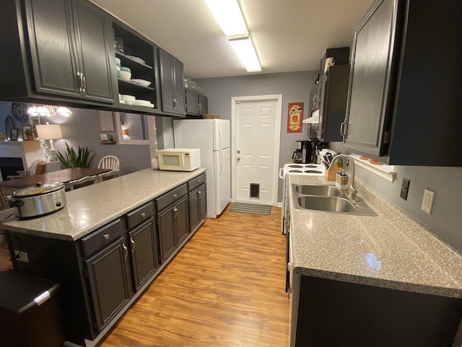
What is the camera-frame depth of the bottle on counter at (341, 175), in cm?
197.1
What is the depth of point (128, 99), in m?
1.969
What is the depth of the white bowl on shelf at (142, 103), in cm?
216.5
